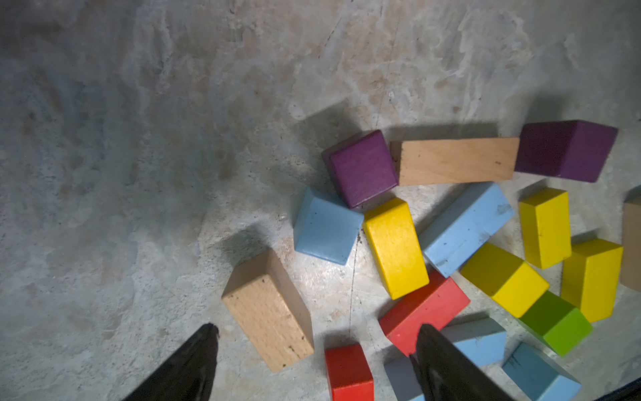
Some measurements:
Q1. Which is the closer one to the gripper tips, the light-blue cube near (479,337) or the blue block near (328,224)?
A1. the blue block

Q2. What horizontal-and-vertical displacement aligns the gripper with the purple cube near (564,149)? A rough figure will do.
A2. 14 cm right, 6 cm up

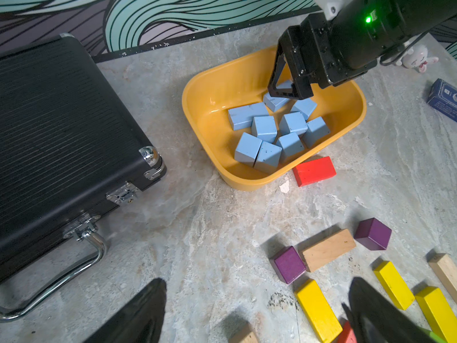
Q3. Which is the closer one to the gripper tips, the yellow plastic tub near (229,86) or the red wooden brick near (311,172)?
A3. the red wooden brick

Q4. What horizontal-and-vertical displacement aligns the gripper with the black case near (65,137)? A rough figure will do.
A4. 20 cm left, 3 cm up

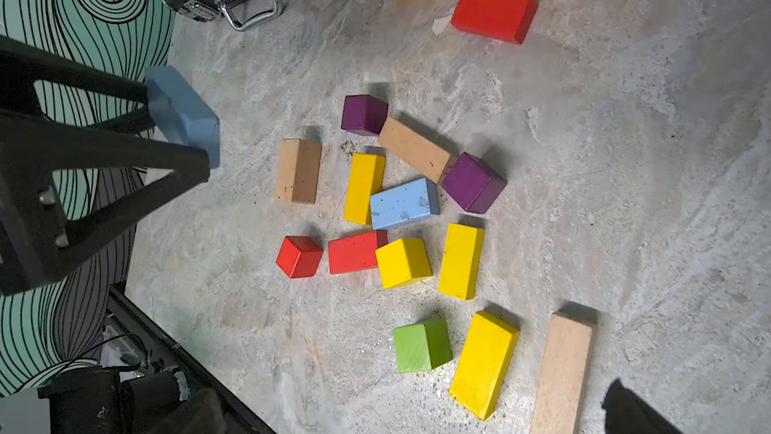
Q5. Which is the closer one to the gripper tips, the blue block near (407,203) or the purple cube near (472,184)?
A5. the purple cube

